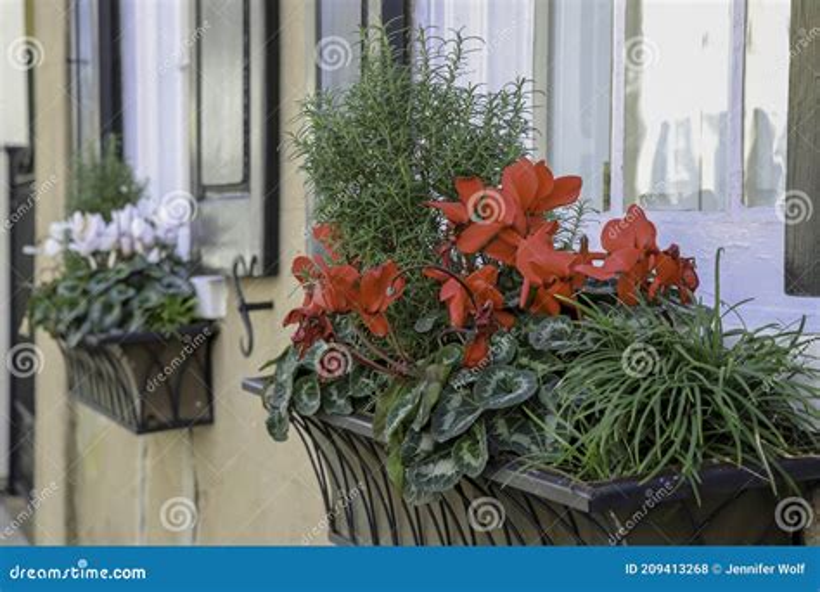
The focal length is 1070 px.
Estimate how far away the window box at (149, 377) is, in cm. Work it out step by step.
Opposite edges: (64, 359), (219, 331)
Real size: about 39.8 cm
Size in the image = sqrt((219 - 64)^2 + (359 - 331)^2) = 158 px
Depth = focal length * real size / size in the image = 1070 * 39.8 / 158 = 269.5 cm
